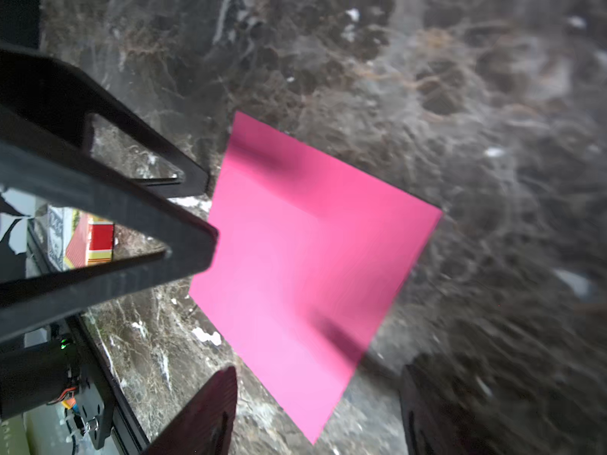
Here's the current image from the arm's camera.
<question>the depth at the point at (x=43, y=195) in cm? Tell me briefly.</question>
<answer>From where the picture was taken, the point at (x=43, y=195) is about 6.4 centimetres away.</answer>
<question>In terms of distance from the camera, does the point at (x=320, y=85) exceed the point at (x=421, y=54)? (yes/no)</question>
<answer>yes</answer>
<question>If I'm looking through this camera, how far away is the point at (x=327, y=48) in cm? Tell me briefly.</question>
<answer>Along the camera's viewing axis, the point at (x=327, y=48) is 11.2 centimetres out.</answer>
